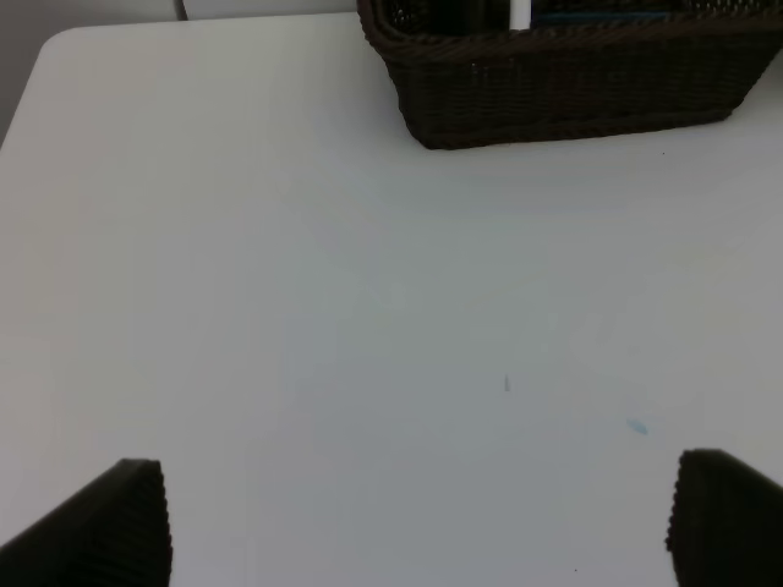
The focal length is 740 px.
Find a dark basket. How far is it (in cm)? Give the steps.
Position in the image: (563, 98)
Edge pixels: (389, 75), (761, 75)
Apparent span = 761 − 389 = 372 px
True span ≈ 24.1 cm
Distance = focal length × true span ÷ apparent span = 740 × 24.1 ÷ 372 = 47.9 cm
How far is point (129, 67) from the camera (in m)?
0.590
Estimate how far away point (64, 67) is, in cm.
59.3
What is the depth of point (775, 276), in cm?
45.5
